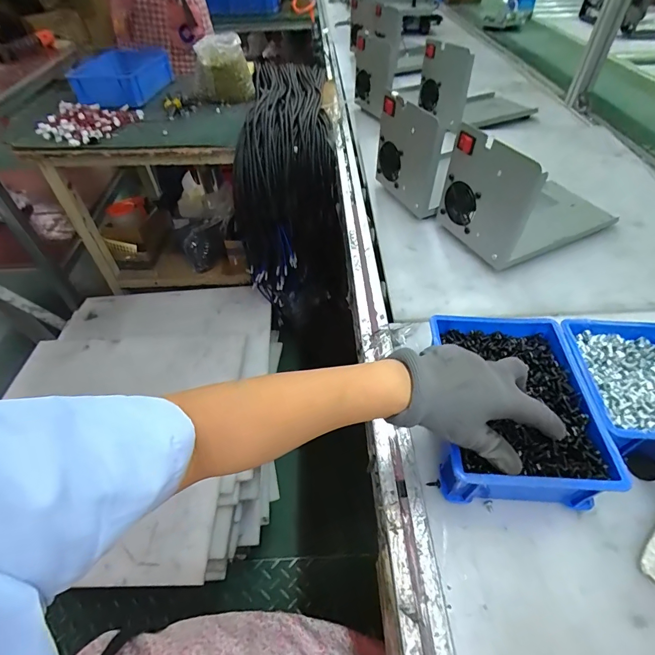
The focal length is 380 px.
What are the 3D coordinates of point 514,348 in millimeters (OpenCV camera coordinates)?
(209, 23, 427)

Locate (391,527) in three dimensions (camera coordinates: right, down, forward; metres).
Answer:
(0.060, 0.186, 0.356)

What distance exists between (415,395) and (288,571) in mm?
877

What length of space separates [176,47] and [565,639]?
189.4 centimetres

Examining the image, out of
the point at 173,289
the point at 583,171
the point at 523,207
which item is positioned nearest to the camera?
the point at 523,207

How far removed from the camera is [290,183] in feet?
3.207

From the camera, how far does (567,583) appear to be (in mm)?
327

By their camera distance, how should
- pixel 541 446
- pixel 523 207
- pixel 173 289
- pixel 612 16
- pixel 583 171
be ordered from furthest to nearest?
pixel 173 289 → pixel 612 16 → pixel 583 171 → pixel 523 207 → pixel 541 446

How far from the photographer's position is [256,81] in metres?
1.256

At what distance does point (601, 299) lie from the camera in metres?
0.547

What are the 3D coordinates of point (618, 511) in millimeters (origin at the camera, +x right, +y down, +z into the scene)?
(271, 172, 357)

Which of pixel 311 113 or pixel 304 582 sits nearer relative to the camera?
pixel 304 582

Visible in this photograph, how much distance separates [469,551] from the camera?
1.125 ft

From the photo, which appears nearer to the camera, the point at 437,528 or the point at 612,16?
the point at 437,528

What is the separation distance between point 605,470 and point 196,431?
348 mm

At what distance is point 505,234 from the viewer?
1.791 feet

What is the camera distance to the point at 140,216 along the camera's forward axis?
125.0 cm

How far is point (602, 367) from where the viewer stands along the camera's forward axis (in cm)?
41.7

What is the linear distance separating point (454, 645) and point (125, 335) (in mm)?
1052

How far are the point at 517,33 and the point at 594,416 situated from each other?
194.8 centimetres

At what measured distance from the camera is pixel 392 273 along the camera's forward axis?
0.612m

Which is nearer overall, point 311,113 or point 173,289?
point 311,113

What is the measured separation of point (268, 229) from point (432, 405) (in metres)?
0.902
